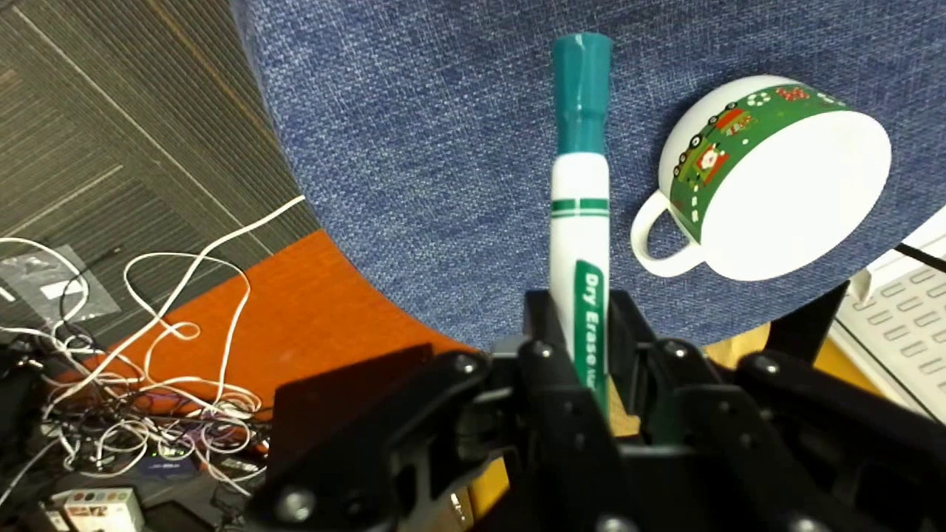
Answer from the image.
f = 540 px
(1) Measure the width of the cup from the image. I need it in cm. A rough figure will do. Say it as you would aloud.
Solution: Fourteen centimetres
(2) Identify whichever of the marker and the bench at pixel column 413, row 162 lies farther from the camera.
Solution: The bench
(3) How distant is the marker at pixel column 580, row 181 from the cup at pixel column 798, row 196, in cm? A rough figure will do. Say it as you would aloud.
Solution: Twenty-five centimetres
